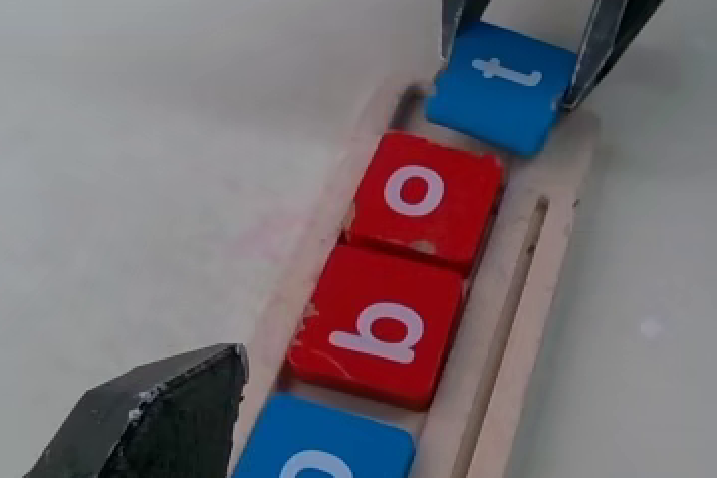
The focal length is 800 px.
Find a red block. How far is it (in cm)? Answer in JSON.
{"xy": [428, 195], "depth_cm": 18.8}
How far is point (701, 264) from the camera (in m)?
0.193
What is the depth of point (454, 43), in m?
0.209
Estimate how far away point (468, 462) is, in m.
0.165
